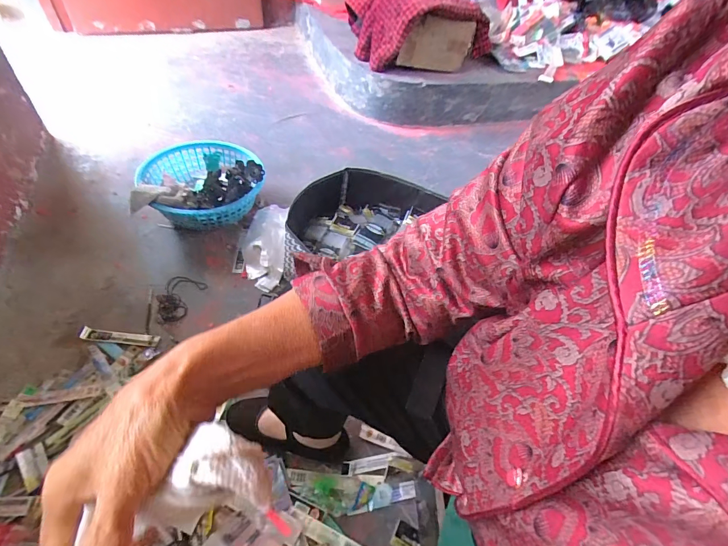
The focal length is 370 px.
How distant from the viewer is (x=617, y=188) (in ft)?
0.47

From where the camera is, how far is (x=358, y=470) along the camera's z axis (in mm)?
671

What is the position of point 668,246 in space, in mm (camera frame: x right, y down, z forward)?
(105, -9, 128)

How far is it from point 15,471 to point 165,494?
0.67 metres

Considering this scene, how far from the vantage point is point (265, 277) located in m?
0.93

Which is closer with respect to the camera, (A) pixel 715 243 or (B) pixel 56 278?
(A) pixel 715 243

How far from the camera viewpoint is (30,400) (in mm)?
698

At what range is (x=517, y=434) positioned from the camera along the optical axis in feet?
0.71

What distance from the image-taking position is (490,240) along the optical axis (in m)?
0.24

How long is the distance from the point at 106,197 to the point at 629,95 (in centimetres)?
126.7

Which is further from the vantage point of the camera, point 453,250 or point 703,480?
point 453,250

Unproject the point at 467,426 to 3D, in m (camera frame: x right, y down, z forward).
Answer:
(0.072, 0.106, 0.257)

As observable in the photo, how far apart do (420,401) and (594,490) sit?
8.62 inches

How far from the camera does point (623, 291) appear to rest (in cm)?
13.5

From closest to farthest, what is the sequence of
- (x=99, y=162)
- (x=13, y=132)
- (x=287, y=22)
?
(x=13, y=132) → (x=99, y=162) → (x=287, y=22)

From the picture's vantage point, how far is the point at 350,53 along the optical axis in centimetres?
149.5

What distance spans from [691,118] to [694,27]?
47 mm

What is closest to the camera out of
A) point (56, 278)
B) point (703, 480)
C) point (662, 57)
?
point (703, 480)

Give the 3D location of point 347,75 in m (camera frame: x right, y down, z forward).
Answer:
(-0.069, -0.816, 1.540)

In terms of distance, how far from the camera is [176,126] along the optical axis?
4.386ft

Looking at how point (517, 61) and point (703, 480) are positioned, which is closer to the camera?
point (703, 480)

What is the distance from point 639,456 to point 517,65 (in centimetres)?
196.0

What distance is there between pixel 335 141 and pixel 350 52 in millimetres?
393
